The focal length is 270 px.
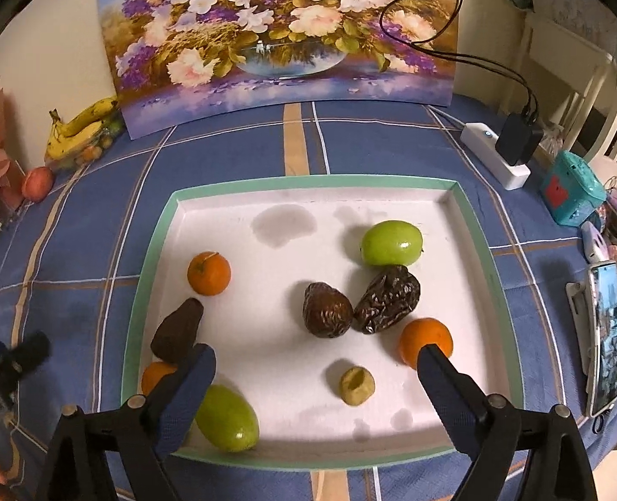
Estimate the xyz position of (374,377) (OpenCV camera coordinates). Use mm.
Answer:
(46, 87, 164)

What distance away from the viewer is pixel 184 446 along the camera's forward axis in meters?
0.137

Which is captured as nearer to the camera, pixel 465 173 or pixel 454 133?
pixel 465 173

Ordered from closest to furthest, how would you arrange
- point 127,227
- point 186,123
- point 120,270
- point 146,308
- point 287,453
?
point 287,453
point 146,308
point 120,270
point 127,227
point 186,123

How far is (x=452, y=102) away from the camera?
0.399 m

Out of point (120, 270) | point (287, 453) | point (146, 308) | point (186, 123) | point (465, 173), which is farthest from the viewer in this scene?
point (186, 123)

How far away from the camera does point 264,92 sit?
359 mm

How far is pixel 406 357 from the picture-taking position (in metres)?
0.154

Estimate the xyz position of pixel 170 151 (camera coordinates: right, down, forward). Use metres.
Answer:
(-0.197, -0.145, 0.325)

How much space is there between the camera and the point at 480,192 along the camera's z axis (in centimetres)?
25.5

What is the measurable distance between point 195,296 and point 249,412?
4.30 inches

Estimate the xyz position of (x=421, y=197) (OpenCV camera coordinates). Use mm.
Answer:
(113, -55, 246)

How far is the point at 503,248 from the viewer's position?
0.217m

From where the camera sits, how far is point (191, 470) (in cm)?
12.7

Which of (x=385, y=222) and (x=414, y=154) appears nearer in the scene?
(x=385, y=222)

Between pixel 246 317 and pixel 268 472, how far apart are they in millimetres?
117

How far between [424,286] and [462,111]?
15.41 inches

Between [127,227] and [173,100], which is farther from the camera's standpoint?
[173,100]

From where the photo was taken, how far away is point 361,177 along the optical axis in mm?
233

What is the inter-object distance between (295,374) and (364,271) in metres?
0.097

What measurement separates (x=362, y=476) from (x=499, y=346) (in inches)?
5.55

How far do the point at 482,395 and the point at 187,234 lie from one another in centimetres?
25.7

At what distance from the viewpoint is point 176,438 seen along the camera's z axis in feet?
0.201
